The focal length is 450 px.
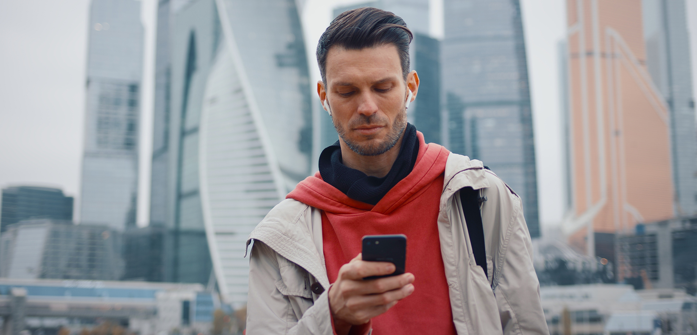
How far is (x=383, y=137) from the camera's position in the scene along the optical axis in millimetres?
1455

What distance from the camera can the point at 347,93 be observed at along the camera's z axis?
1446 millimetres

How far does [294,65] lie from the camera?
79812 millimetres

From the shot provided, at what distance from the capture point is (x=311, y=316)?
4.00 feet

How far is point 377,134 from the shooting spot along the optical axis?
1.45m

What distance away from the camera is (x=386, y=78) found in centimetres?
142

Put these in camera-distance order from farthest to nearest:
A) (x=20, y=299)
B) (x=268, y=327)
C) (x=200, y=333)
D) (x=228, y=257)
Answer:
(x=228, y=257) > (x=200, y=333) > (x=20, y=299) > (x=268, y=327)

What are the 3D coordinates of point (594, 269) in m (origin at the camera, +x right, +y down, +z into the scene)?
(43.49, 18.13, 79.19)

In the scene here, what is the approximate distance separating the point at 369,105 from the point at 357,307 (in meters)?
0.62

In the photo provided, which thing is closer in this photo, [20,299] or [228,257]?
[20,299]

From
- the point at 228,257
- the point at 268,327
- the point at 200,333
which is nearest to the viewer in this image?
the point at 268,327

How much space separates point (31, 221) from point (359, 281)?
91.7 m

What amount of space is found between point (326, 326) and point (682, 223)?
264 ft

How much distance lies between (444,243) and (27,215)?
9486 centimetres

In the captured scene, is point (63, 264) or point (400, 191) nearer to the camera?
point (400, 191)

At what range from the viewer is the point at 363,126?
4.75ft

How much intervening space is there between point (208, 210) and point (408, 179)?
72653 mm

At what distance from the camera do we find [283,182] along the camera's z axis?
68.9m

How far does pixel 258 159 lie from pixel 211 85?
1616cm

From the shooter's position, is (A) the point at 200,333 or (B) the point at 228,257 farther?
(B) the point at 228,257

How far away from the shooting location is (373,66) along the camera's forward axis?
142 cm

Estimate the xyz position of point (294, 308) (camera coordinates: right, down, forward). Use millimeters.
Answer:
(-169, 439, 1396)

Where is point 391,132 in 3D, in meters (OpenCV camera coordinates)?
(0.14, -0.11, 1.46)
